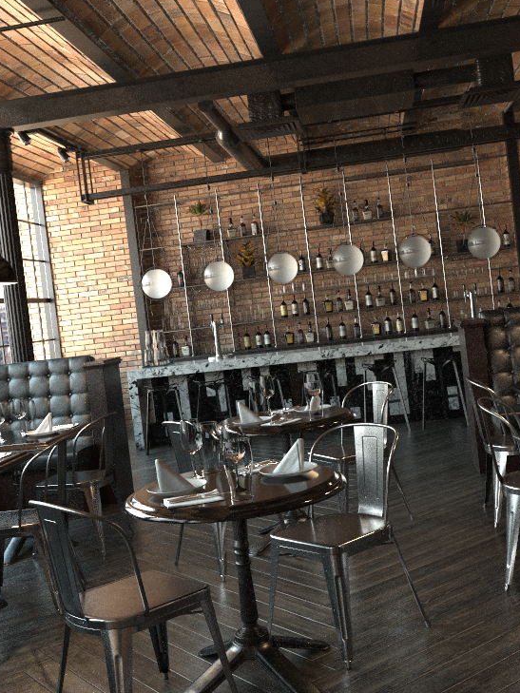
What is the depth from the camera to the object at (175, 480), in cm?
324.1
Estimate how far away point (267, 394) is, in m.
5.158
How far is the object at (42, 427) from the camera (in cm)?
562.2
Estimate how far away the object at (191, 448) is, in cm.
342.5
